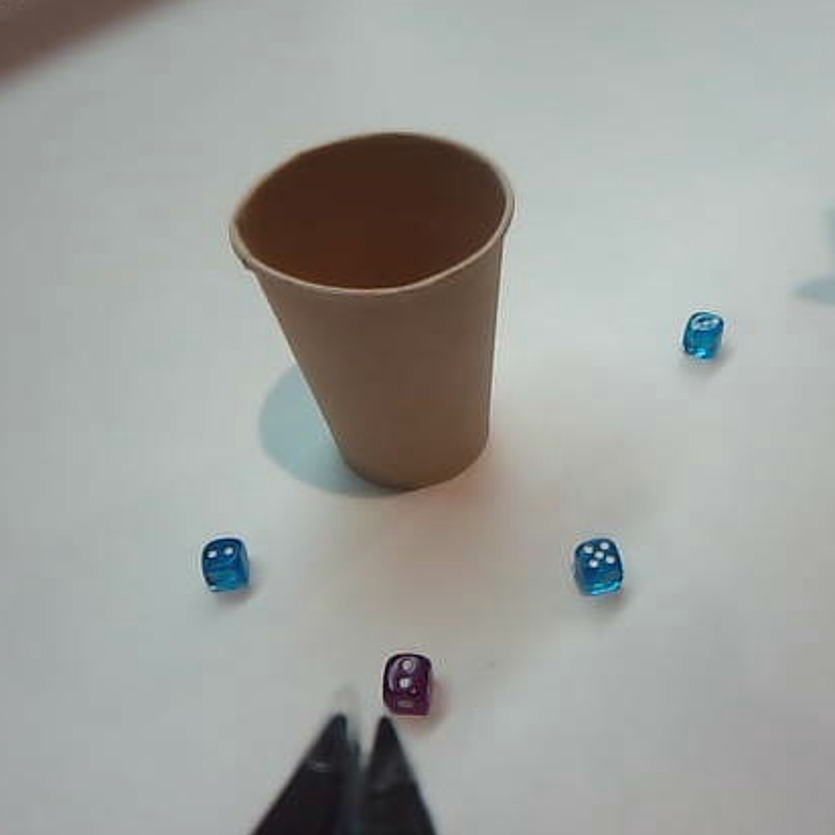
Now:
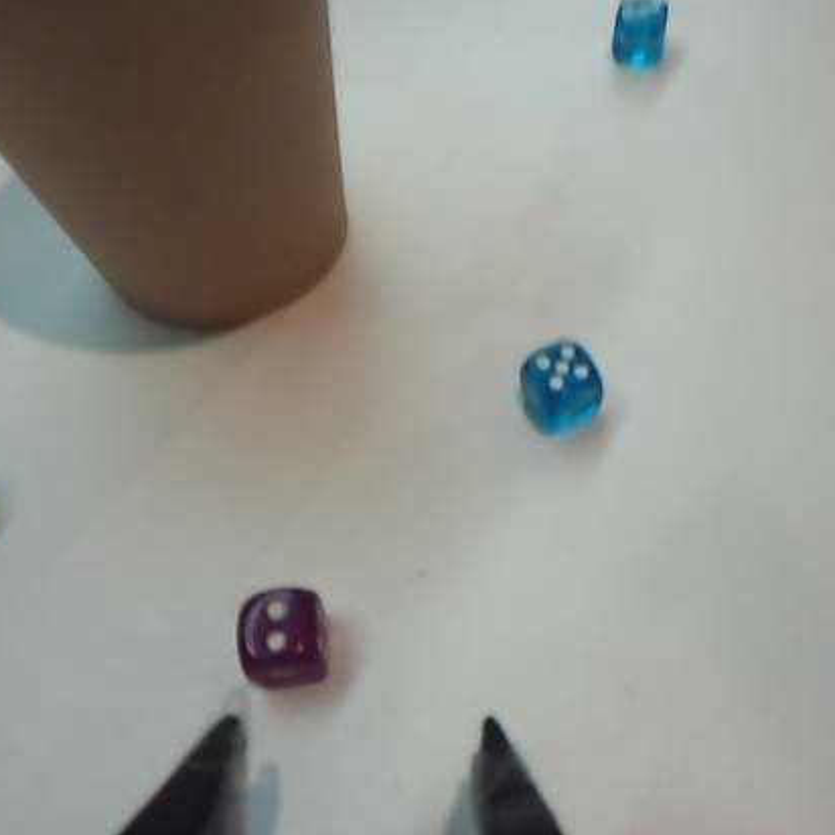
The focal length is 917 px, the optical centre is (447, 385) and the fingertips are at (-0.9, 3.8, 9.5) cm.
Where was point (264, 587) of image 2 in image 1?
[403, 651]
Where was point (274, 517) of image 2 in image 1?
[413, 612]
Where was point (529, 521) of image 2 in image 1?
[564, 646]
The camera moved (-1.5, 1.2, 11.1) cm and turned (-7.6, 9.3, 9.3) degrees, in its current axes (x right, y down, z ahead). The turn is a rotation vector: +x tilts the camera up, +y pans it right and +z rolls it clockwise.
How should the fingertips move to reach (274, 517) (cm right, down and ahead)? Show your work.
In image 1: (413, 612)
Lens distortion: small, but the point shifts too little to triangulate reliably
Estimated depth ≈ 16.1 cm
Right of the camera = (x − centre x) × depth / focal length = (274 − 447) × 16.1 / 917 = -3.0 cm
Down from the camera = (y − centre y) × depth / focal length = (517 − 385) × 16.1 / 917 = 2.3 cm
From the fingertips = (right, down, depth) − fingertips = (-3.0, 2.3, 16.1) − (-0.9, 3.8, 9.5) = (-2.1, -1.5, 6.6) cm
Between the fingers? no
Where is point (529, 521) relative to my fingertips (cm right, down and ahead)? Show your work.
In image 1: (564, 646)
Lens distortion: small
Corrected for the turn = (564, 646) rotated by (7.6, -9.3, -9.3) degrees = (443, 507)
Parallax in x = 443 − 529 = -86 px
Pixels from centre = 443 − 447 = -4 px
Depth = (focal length × move right − pixels from centre × move ahead) / parallax = (917 × (-1.5) − (-4) × 11.1) / (-86) = (-1375.5 − (-44.4)) / (-86) = -1331.1 / (-86) = 15.5 cm
Right of the camera = (x − centre x) × depth / focal length = (529 − 447) × 15.5 / 917 = 1.4 cm
Down from the camera = (y − centre y) × depth / focal length = (521 − 385) × 15.5 / 917 = 2.3 cm
From the fingertips = (right, down, depth) − fingertips = (1.4, 2.3, 15.5) − (-0.9, 3.8, 9.5) = (2.3, -1.5, 6.0) cm
Between the fingers? no
